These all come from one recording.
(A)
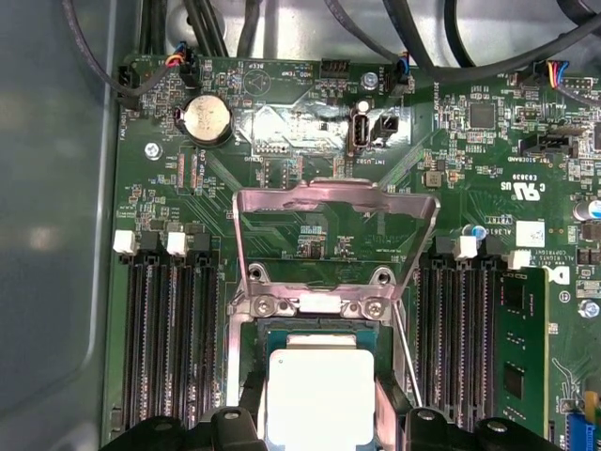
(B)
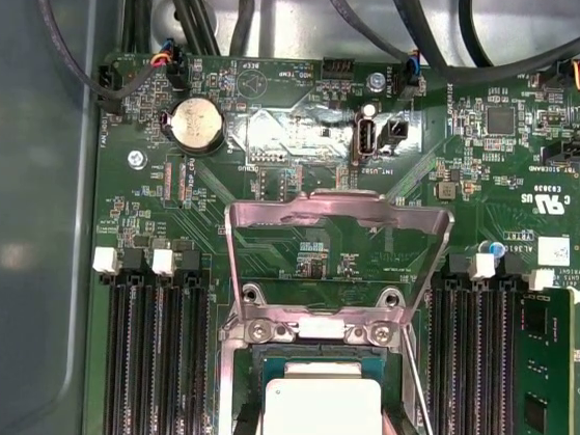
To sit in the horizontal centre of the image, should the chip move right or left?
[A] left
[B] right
A
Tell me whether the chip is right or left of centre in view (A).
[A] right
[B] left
A
